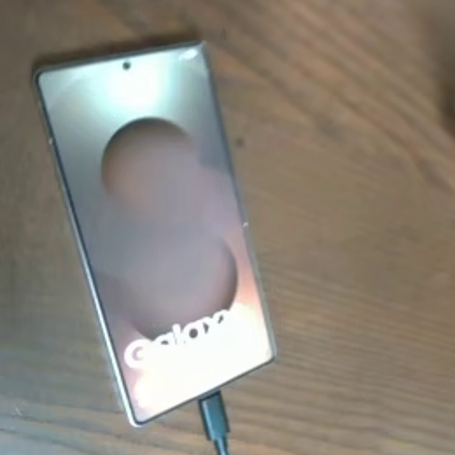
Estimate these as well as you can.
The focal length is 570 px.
Jaw opening for the phone in centimetres? Use a full sentence.
Side to side, the width of the phone is about 7.6 cm.
Checking: how far is the phone from my camera right now in centimetres? Use a full sentence.
The z-distance from the camera to the phone is 24.5 cm.
What's the overall length of the phone in centimetres? Use a full sentence.
End to end, the phone spans about 15.9 cm.
